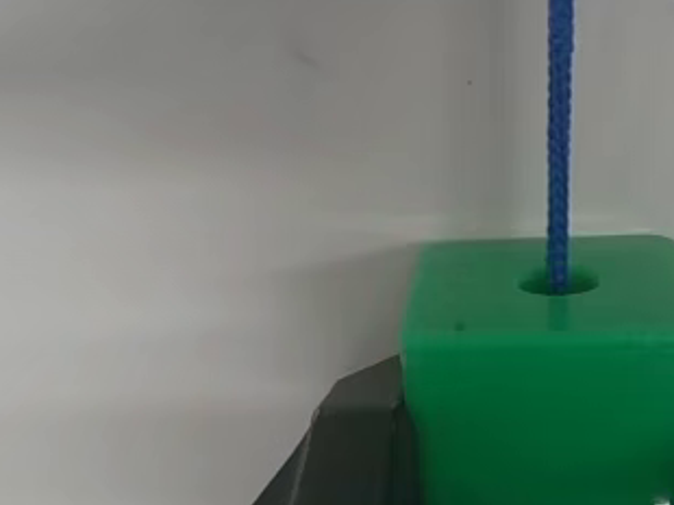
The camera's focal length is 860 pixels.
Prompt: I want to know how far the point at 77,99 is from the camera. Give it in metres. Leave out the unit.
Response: 0.103

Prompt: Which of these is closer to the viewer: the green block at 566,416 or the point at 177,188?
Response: green block at 566,416

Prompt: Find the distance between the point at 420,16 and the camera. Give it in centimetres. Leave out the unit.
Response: 9.2

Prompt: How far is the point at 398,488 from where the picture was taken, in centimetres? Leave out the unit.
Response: 7.1

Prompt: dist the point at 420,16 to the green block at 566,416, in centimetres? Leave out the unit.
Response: 4.5

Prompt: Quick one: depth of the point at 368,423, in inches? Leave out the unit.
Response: 2.9

